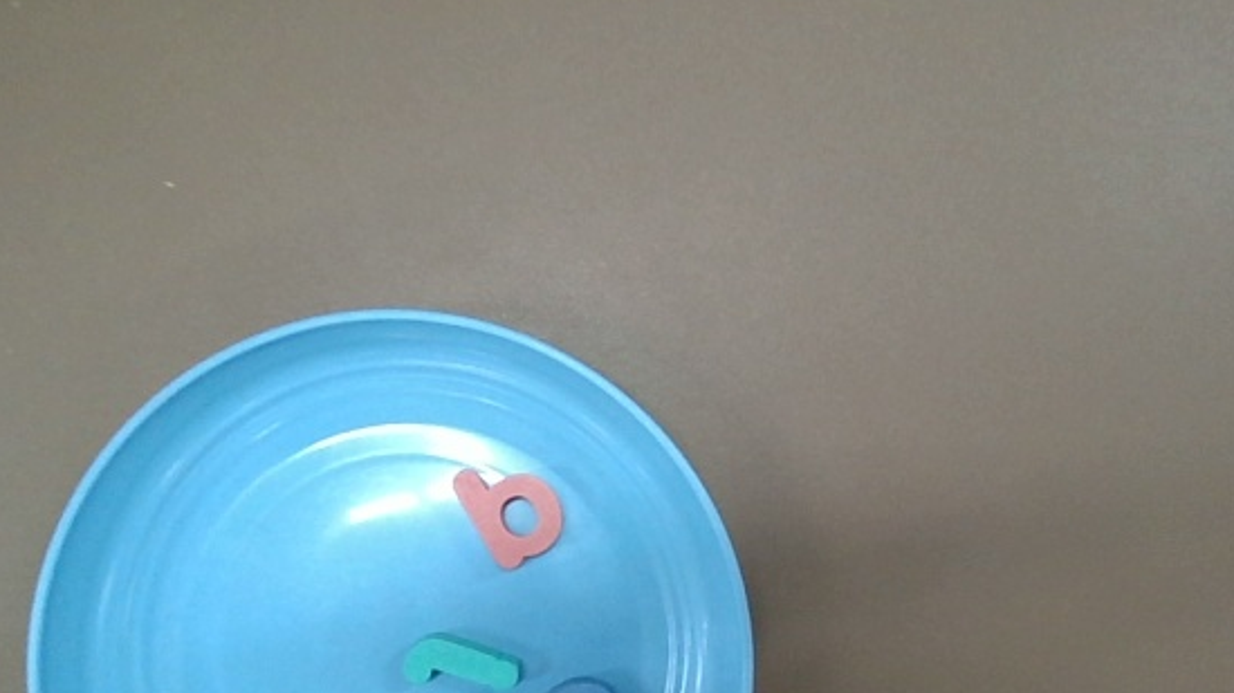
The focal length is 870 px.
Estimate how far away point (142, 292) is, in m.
0.259
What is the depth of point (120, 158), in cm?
25.9
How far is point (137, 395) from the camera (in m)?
0.260
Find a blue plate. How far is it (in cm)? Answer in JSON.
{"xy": [274, 588], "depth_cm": 25.5}
